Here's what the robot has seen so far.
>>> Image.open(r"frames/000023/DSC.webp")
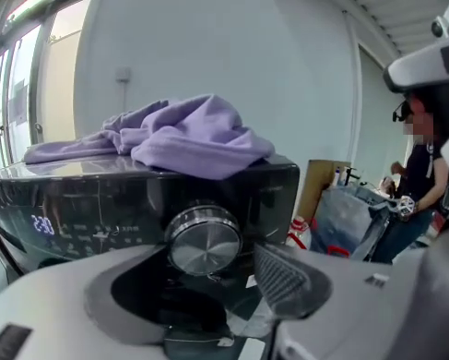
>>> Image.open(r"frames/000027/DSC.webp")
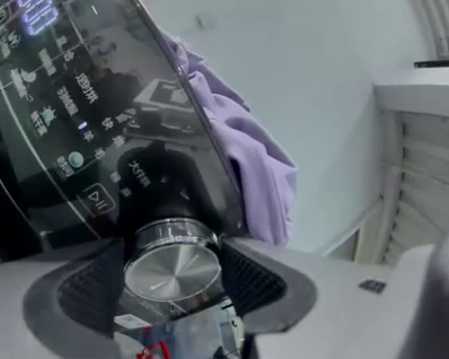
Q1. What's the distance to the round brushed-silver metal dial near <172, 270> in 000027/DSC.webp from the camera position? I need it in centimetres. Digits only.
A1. 9.0

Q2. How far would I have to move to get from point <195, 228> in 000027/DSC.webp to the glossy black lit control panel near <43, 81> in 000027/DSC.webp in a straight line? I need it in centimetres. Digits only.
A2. 11.7

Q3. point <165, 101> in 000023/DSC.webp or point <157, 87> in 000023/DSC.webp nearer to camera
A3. point <165, 101> in 000023/DSC.webp

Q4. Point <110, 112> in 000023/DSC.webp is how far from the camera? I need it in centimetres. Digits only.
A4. 61.9

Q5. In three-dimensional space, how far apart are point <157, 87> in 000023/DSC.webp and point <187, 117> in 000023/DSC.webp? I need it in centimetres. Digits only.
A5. 78.1

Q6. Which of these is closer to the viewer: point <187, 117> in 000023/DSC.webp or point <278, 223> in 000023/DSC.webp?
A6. point <187, 117> in 000023/DSC.webp

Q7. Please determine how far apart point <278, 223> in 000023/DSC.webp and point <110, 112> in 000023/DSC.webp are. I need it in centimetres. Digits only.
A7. 98.2

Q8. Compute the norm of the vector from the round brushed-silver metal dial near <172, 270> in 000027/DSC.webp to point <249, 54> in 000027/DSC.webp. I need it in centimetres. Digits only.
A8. 96.8

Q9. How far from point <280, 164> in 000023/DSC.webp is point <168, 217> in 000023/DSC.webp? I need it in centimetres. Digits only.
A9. 11.1

